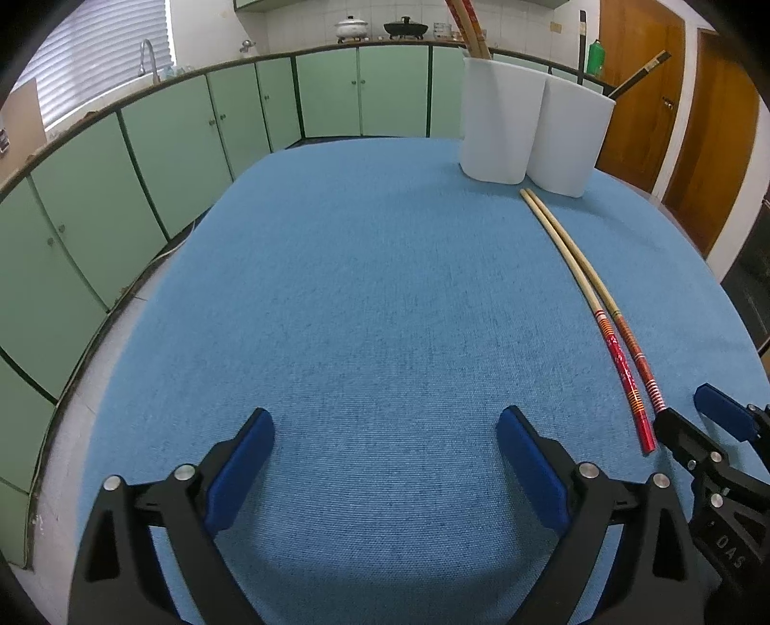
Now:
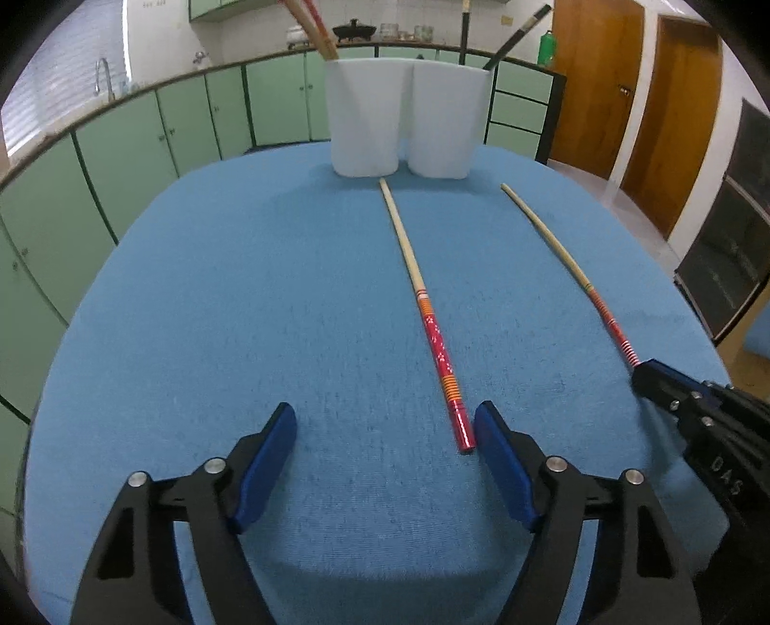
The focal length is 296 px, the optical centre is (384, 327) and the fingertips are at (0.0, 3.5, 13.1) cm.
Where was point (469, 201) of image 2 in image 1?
[594, 221]
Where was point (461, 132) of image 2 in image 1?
[588, 153]
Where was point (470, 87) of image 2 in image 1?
[601, 112]
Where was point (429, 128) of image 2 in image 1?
[557, 144]
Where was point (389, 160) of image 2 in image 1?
[520, 169]
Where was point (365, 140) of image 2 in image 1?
[504, 147]
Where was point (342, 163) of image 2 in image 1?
[472, 165]
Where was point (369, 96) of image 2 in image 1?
[515, 104]
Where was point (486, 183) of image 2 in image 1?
[599, 205]
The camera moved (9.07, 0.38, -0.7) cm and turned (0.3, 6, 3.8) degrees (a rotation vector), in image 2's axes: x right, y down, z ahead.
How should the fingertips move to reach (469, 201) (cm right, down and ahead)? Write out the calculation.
In image 1: (594, 221)
Lens distortion: too large to triangulate
Estimated depth ≈ 23.9 cm
Right of the camera ≈ 7.6 cm
Down from the camera ≈ -11.2 cm
Offset = (right, down, depth) - fingertips = (7.6, -11.2, 23.9) - (0.0, 3.5, 13.1) = (7.6, -14.7, 10.8) cm
Between the fingers? no
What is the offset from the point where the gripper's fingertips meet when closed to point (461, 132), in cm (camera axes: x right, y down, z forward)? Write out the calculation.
In image 1: (588, 153)
Lens distortion: too large to triangulate
Estimated depth ≈ 22.6 cm
Right of the camera ≈ 7.2 cm
Down from the camera ≈ -18.2 cm
Offset = (right, down, depth) - fingertips = (7.2, -18.2, 22.6) - (0.0, 3.5, 13.1) = (7.2, -21.7, 9.5) cm
Between the fingers? no
